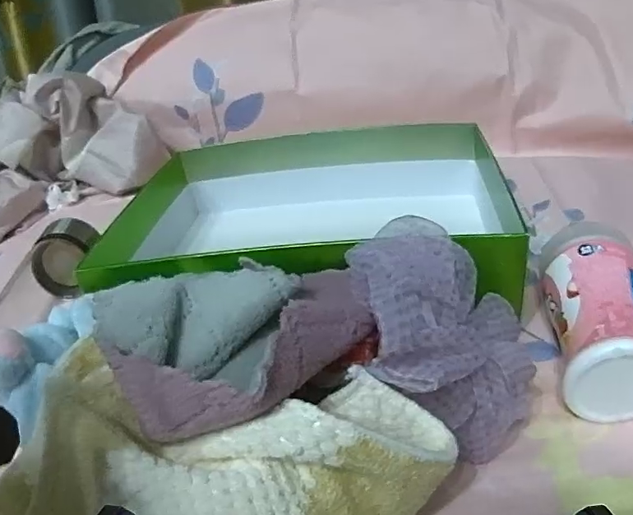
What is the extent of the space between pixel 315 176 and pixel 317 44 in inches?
8.50

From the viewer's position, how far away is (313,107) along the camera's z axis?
58.0cm

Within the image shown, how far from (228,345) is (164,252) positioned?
0.231 meters

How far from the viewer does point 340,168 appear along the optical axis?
441mm

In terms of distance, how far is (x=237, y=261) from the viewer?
0.270m

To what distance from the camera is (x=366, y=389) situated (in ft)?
0.614

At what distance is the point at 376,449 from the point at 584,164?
452 millimetres

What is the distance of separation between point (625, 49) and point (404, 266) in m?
0.502

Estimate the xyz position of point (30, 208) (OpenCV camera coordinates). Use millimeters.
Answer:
(-349, -76, 555)

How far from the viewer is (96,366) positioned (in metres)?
0.214

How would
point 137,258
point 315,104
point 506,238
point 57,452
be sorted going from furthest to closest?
point 315,104, point 137,258, point 506,238, point 57,452

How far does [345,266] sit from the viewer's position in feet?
0.866

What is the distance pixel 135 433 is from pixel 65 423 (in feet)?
0.112

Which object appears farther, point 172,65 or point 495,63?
point 172,65

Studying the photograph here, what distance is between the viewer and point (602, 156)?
512mm

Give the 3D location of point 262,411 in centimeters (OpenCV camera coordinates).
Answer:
(-1.9, 5.2, 16.7)

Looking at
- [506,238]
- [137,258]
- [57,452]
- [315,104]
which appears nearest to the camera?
[57,452]

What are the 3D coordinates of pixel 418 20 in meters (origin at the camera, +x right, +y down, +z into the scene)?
(0.110, -0.282, 0.543)

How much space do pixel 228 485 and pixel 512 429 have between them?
141 mm

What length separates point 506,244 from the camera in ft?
0.805

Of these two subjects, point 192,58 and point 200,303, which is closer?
point 200,303

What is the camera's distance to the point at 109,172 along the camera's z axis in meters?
0.556

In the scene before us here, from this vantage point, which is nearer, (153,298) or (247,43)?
(153,298)
